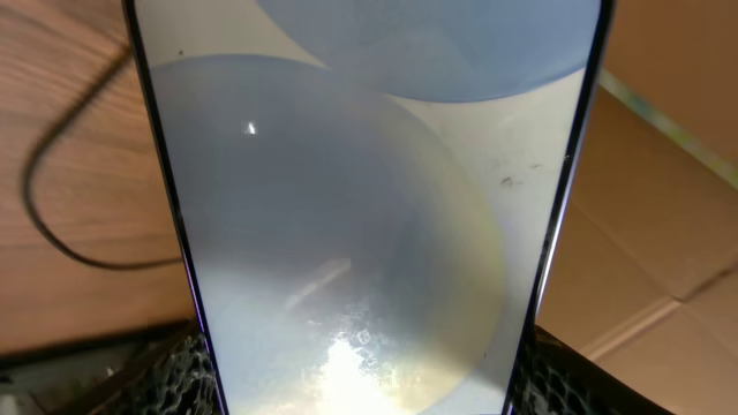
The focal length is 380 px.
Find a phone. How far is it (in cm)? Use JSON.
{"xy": [367, 121], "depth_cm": 6.7}
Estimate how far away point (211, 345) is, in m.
0.09
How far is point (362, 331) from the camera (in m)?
0.09
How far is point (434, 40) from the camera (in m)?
0.06
